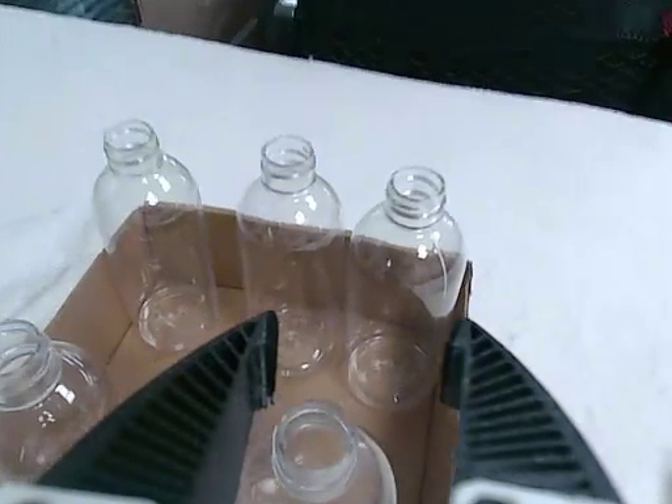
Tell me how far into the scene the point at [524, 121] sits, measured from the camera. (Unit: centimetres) I'd estimate 43 cm.
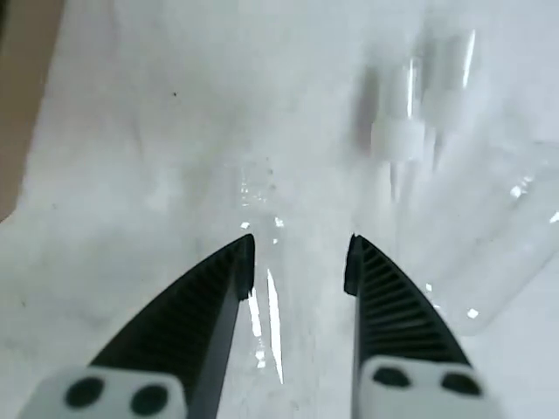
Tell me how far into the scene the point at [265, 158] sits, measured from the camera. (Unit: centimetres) I'd estimate 18 cm.
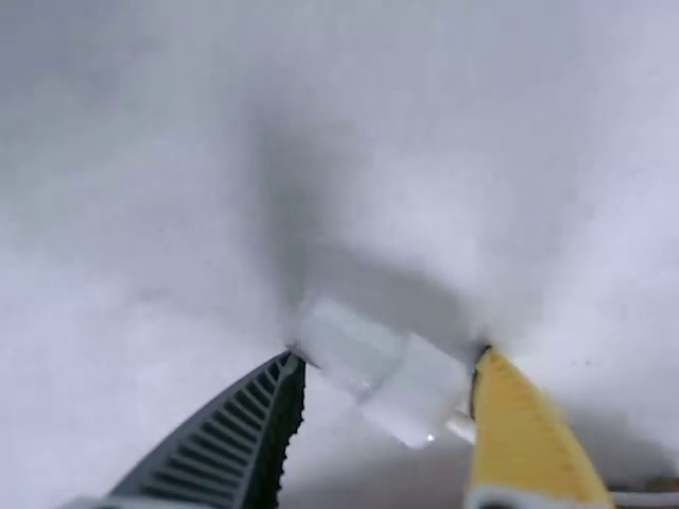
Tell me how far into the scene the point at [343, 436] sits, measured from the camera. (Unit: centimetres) I'd estimate 15 cm.
